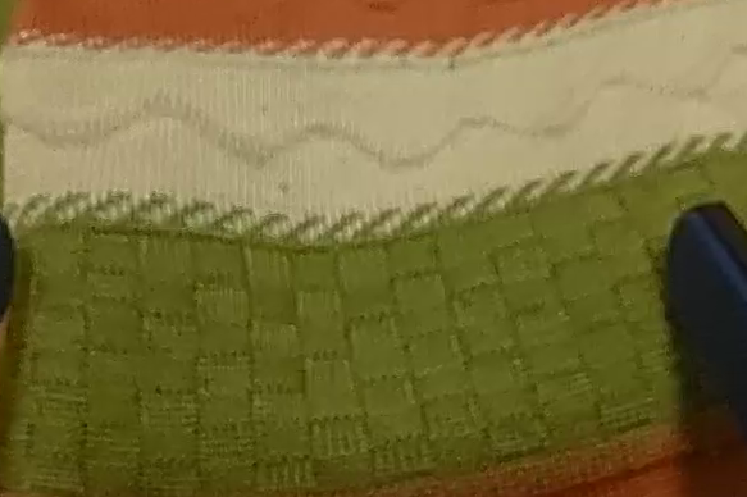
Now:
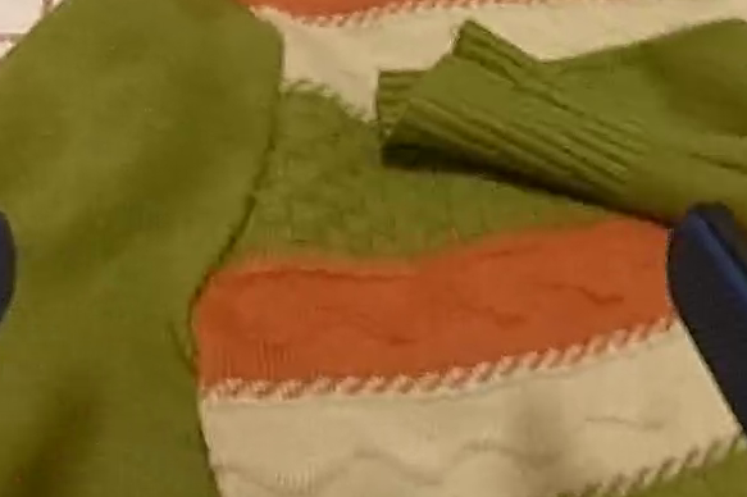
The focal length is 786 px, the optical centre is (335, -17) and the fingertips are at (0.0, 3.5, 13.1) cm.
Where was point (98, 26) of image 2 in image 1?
out of view
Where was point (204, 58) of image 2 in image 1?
out of view
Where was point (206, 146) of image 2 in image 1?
out of view
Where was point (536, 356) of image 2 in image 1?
[404, 44]
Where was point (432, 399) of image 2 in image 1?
[268, 74]
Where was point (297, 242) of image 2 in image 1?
out of view
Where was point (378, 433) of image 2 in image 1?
[196, 102]
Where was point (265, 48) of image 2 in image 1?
out of view
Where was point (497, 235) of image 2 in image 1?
out of view
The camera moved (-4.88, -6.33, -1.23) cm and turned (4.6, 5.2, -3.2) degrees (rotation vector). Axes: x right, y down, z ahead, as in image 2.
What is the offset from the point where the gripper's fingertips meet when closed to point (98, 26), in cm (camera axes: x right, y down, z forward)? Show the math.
In image 1: out of view, so can't triangulate
Depth by eye ~ 22.6 cm
Right of the camera ~ -7.1 cm
Down from the camera ~ 1.3 cm
From the fingertips = (right, down, depth) - fingertips = (-7.1, 1.3, 22.6) - (0.0, 3.5, 13.1) = (-7.1, -2.2, 9.5) cm
Between the fingers? no
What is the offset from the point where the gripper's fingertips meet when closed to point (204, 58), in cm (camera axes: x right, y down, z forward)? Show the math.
In image 1: out of view, so can't triangulate
Depth by eye ~ 21.8 cm
Right of the camera = (x - centre x) * depth / focal length = (204 - 335) * 21.8 / 786 = -3.6 cm
Down from the camera = (y - centre y) * depth / focal length = (58 - (-17)) * 21.8 / 786 = 2.1 cm
From the fingertips = (right, down, depth) - fingertips = (-3.6, 2.1, 21.8) - (0.0, 3.5, 13.1) = (-3.6, -1.4, 8.7) cm
Between the fingers? no
